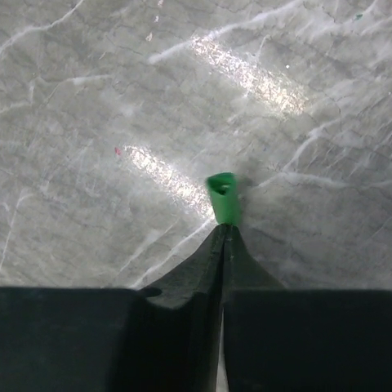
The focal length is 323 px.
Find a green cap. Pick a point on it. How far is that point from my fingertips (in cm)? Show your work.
Where the fingertips would meet: at (225, 234), depth ≈ 14.9 cm
Green cap: at (224, 197), depth ≈ 14.6 cm
Ahead = object depth - fingertip depth = 14.6 - 14.9 = -0.3 cm
Right of the fingertips ≈ -0.1 cm
Down from the fingertips ≈ -1.7 cm
Distance = √(ahead² + right² + down²) = √((-0.3)² + (-0.1)² + (-1.7)²) = 1.7 cm
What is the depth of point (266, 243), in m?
0.159
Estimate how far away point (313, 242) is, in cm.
15.4
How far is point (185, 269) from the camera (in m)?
0.093
